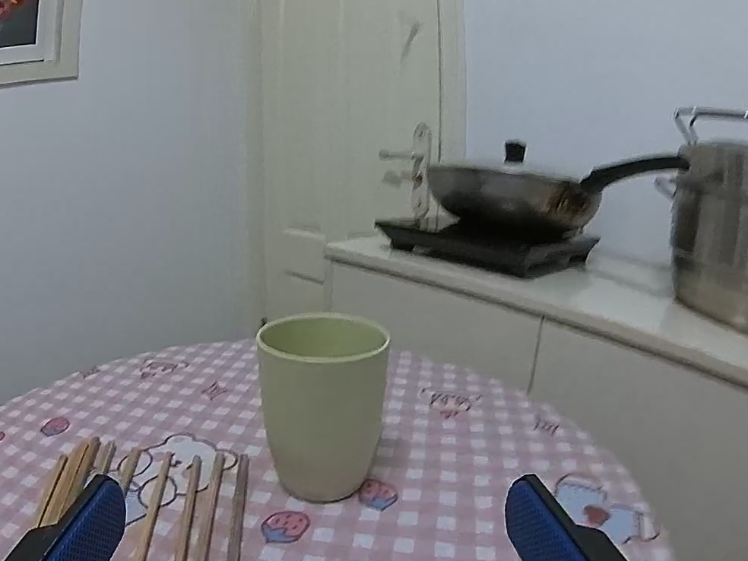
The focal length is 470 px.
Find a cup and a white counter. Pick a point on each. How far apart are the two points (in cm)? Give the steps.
Cup: pixel (321, 404), depth ≈ 25.3 cm
White counter: pixel (658, 309), depth ≈ 47.5 cm
Offset across the image ≈ 43.7 cm
Depth offset = 47.5 - 25.3 = 22.2 cm
Straight-line distance = sqrt(offset across the image^2 + depth offset^2) = sqrt(43.7^2 + 22.2^2) = 49.0 cm
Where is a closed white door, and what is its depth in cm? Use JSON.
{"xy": [354, 81], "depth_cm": 121.7}
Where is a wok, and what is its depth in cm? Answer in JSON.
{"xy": [506, 191], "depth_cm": 62.1}
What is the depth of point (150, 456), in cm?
33.0
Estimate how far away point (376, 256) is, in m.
0.691
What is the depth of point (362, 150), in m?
1.272
